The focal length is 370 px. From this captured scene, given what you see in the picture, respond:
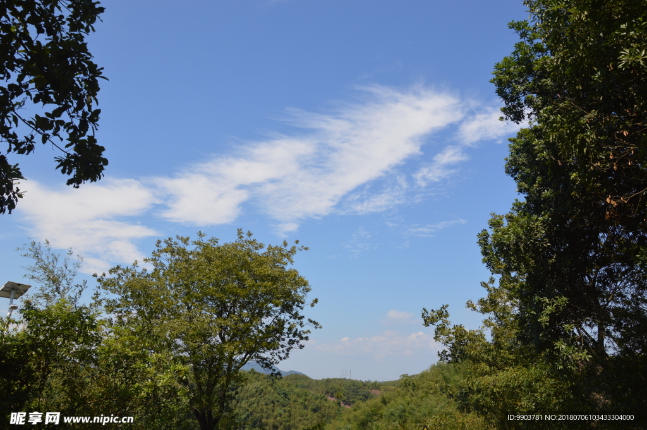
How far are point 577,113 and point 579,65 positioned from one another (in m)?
0.84

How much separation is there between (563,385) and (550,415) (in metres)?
0.96

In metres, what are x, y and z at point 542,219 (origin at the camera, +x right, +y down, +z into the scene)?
(5.53, 0.11, 9.34)

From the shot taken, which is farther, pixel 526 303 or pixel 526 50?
pixel 526 303

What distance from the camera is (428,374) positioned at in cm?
4197

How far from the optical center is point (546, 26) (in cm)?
784

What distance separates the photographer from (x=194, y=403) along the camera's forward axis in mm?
13906

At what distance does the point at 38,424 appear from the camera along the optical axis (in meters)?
6.21

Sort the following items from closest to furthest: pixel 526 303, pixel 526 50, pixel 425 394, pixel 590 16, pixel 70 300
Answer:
pixel 590 16 → pixel 526 50 → pixel 526 303 → pixel 70 300 → pixel 425 394

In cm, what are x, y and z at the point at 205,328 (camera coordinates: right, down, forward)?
(-428, 411, 1343)

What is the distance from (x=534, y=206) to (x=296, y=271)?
10.2m

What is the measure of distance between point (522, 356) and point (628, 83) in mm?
9448

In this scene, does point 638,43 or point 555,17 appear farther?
point 555,17

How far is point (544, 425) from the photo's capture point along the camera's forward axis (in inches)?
427

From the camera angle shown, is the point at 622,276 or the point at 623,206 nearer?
the point at 623,206

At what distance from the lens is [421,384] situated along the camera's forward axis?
4059 centimetres

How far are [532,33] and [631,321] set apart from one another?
7674 mm

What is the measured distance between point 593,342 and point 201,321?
1218 cm

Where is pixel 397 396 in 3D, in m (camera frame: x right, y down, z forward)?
(8.41, 20.54, 41.88)

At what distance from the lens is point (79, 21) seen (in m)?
5.95

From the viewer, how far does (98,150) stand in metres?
6.18

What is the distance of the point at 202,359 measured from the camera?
14.0 metres

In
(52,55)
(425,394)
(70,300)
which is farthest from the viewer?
(425,394)
